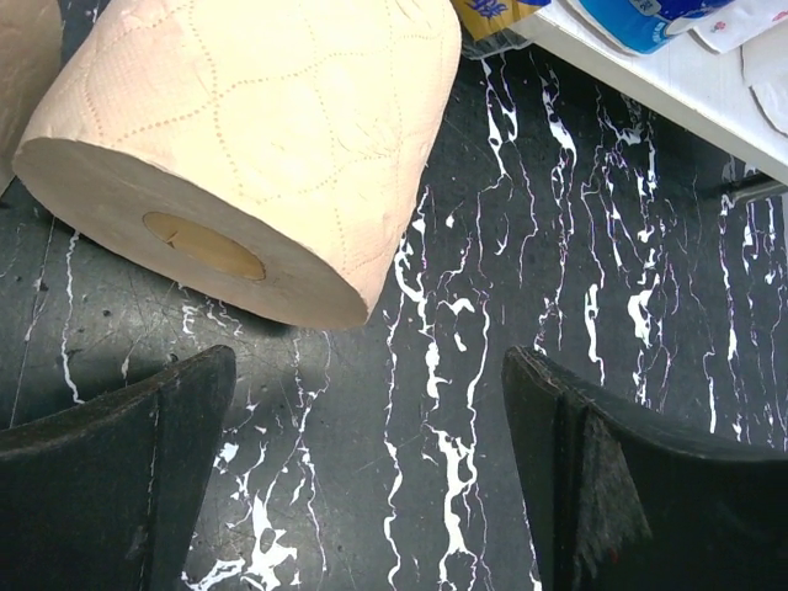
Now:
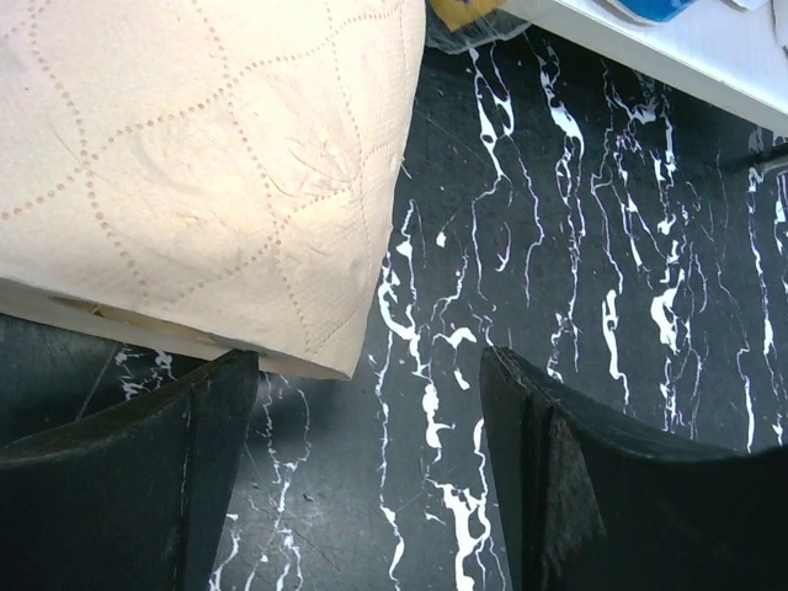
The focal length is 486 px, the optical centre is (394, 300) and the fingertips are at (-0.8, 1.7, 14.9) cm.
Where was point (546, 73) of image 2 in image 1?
[547, 92]
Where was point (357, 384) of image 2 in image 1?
[372, 334]
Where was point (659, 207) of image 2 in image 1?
[639, 218]
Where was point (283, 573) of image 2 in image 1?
[300, 484]
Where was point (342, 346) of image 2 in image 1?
[368, 279]
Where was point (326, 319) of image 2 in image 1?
[360, 250]
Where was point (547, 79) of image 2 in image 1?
[548, 97]
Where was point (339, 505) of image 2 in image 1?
[349, 434]
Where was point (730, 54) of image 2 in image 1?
[703, 88]
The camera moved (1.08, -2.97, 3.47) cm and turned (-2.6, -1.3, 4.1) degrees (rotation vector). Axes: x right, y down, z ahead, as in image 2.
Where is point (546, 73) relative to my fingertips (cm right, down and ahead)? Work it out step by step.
In image 1: (547, 92)
Lens distortion: small
Without the rotation = (547, 92) rotated by (2.6, 1.3, -4.1) degrees = (546, 53)
Disparity in y = 53 - 73 = -20 px
Pixels from centre = 53 - 300 = -247 px
Depth = (focal length * move down - pixels from centre * move ahead) / disparity = (486 * (-2.97) - (-247) * 3.47) / (-20) = (-1443.42 - (-857.09)) / (-20) = -586.33 / (-20) = 29.3 cm
Right of the camera = (x - centre x) * depth / focal length = (546 - 394) * 29.3 / 486 = 9.2 cm
Down from the camera = (y - centre y) * depth / focal length = (73 - 300) * 29.3 / 486 = -13.7 cm
From the fingertips = (right, down, depth) - fingertips = (9.2, -13.7, 29.3) - (-0.8, 1.7, 14.9) = (10.0, -15.4, 14.4) cm
Between the fingers? no
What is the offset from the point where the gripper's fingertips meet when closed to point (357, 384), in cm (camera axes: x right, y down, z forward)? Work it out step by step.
In image 1: (372, 334)
Lens distortion: small
Without the rotation = (372, 334) rotated by (2.6, 1.3, -4.1) degrees = (385, 313)
Disparity in y = 313 - 384 = -71 px
Pixels from centre = 313 - 300 = 13 px
Depth = (focal length * move down - pixels from centre * move ahead) / disparity = (486 * (-2.97) - 13 * 3.47) / (-71) = (-1443.42 - 45.11) / (-71) = -1488.53 / (-71) = 21.0 cm
Right of the camera = (x - centre x) * depth / focal length = (357 - 394) * 21.0 / 486 = -1.6 cm
Down from the camera = (y - centre y) * depth / focal length = (384 - 300) * 21.0 / 486 = 3.6 cm
From the fingertips = (right, down, depth) - fingertips = (-1.6, 3.6, 21.0) - (-0.8, 1.7, 14.9) = (-0.8, 1.9, 6.1) cm
Between the fingers? no
